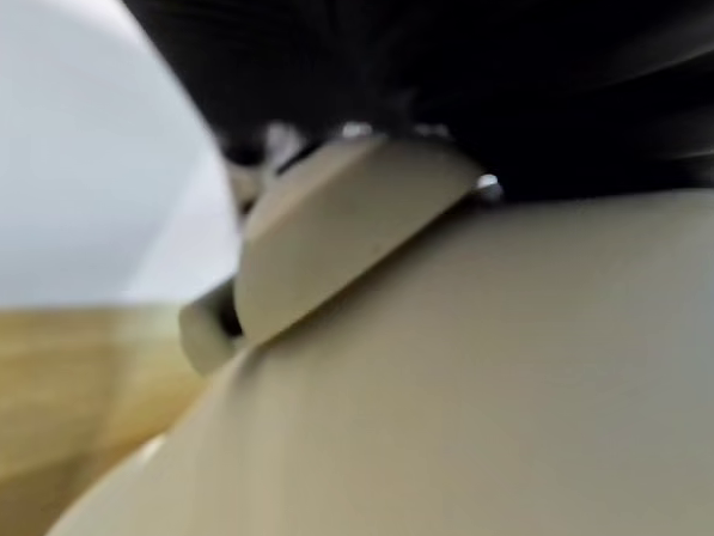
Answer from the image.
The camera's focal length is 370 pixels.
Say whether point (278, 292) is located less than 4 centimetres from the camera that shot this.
No
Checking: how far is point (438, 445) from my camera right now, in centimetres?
Estimated at 7.4 centimetres.
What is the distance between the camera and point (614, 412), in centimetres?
7.8 centimetres, roughly.
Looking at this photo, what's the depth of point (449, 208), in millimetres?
Point (449, 208) sits about 95 millimetres away.
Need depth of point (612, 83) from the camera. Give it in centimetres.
6.4 centimetres from the camera.
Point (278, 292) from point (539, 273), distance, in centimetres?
Around 6.5 centimetres.
